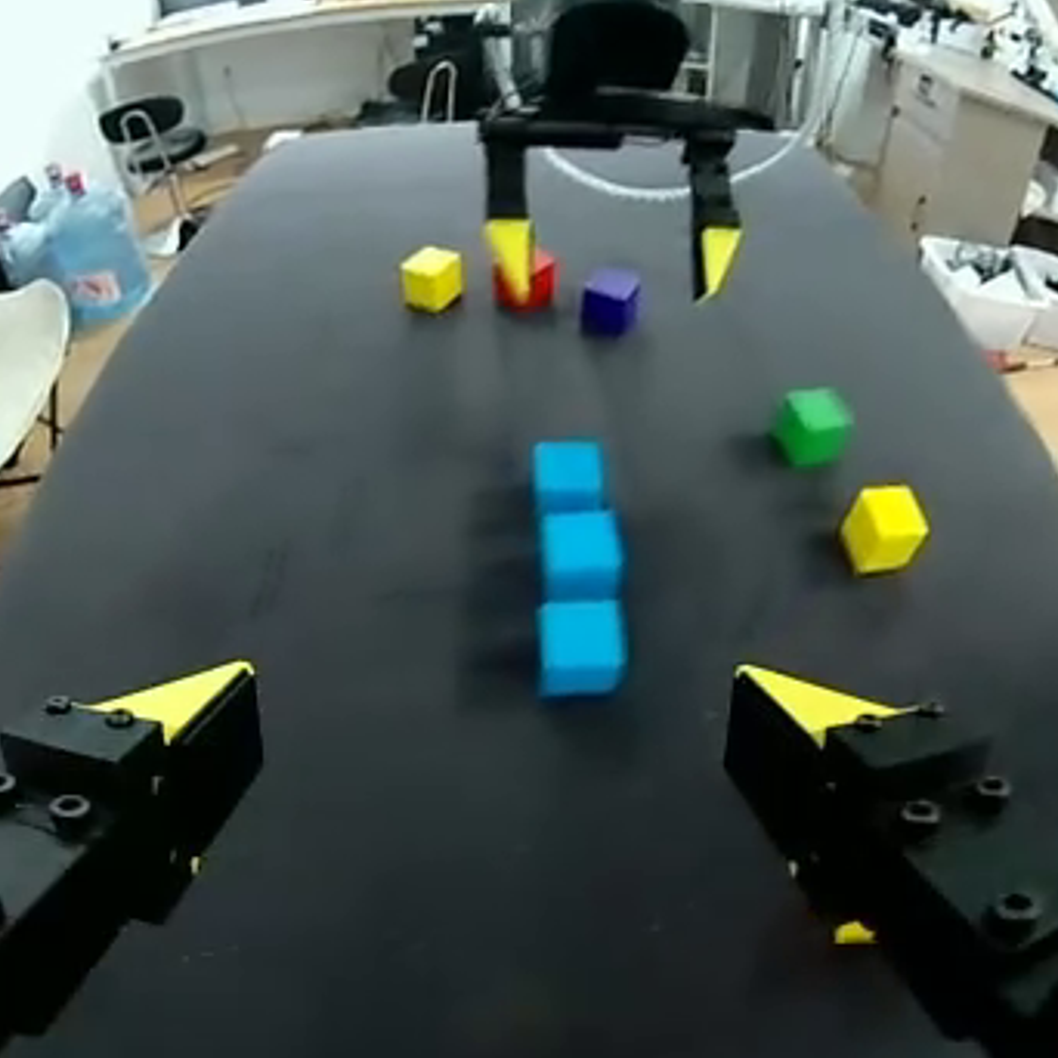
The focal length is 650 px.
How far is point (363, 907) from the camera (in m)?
0.20
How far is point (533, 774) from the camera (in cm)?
23.8
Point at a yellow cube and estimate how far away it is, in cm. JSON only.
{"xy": [883, 530], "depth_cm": 27.2}
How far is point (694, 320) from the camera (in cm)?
44.0
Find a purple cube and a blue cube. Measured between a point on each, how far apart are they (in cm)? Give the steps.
Purple cube: at (607, 307), depth ≈ 41.7 cm
Blue cube: at (580, 638), depth ≈ 24.9 cm
Difference across the image ≈ 17.0 cm
Depth difference = 41.7 - 24.9 = 16.8 cm
Distance = √(difference across the image² + depth difference²) = √(17.0² + 16.8²) = 23.9 cm
